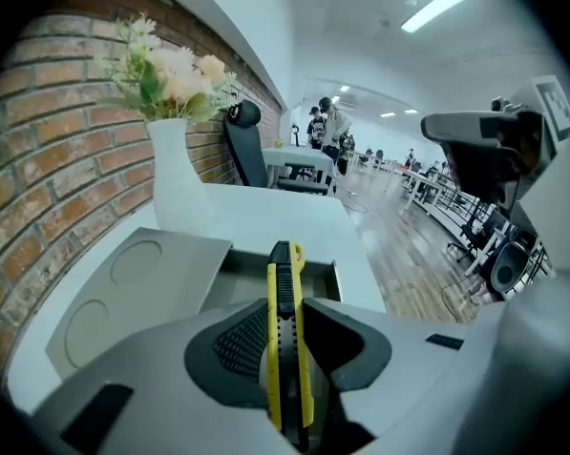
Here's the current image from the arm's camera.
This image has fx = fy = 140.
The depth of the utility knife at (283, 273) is 11.6 cm.
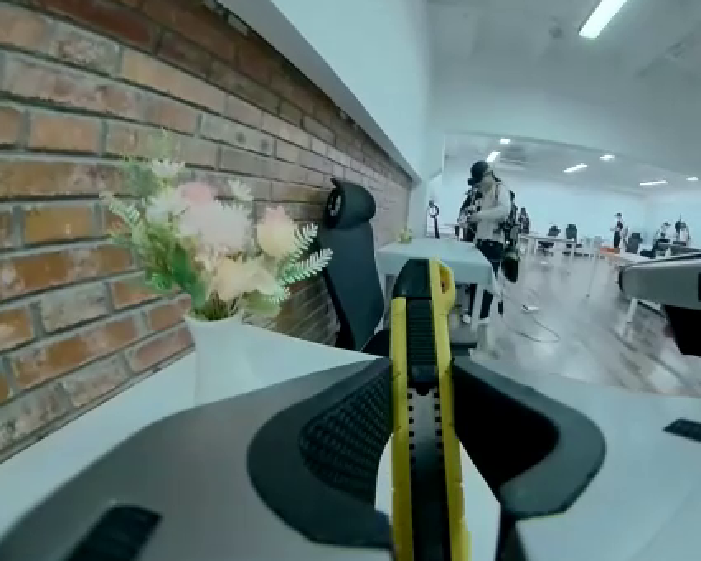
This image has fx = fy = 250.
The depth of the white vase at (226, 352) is 25.4 cm.
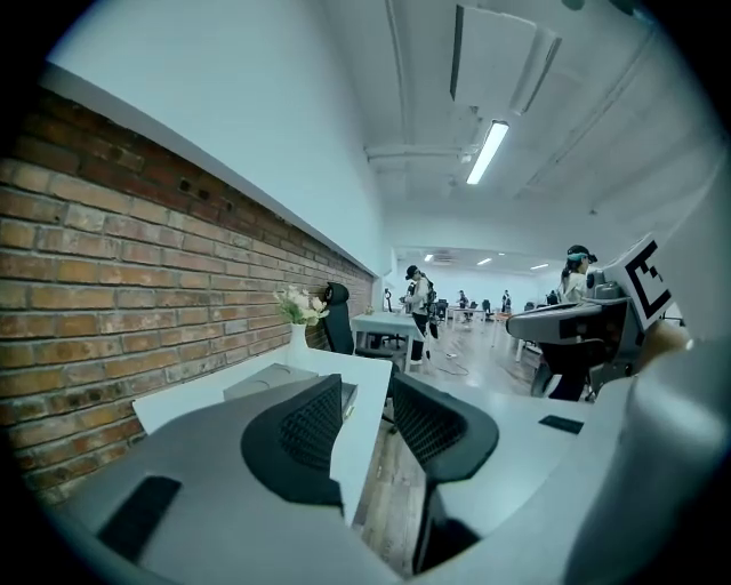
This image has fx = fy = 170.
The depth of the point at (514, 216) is 273.2 cm.
